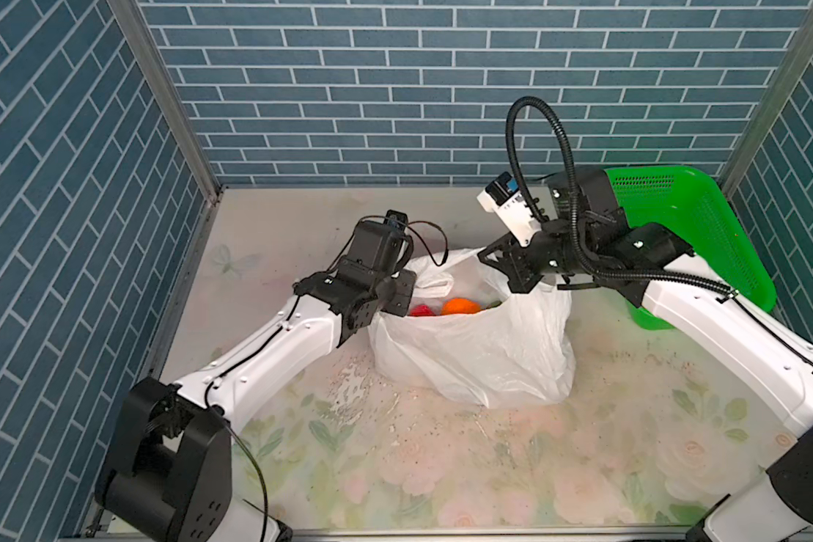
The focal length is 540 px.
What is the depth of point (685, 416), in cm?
90.3
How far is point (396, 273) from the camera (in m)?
0.795
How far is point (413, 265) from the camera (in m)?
0.810
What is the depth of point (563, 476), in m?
0.842
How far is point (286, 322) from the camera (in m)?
0.554
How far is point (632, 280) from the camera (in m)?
0.562
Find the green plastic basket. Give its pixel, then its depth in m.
(731, 254), 1.043 m
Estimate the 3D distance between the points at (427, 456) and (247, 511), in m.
0.339
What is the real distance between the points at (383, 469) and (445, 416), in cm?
12.7
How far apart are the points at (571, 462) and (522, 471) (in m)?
0.080
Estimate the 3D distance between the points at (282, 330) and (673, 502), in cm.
65.5
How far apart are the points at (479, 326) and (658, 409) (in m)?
0.357
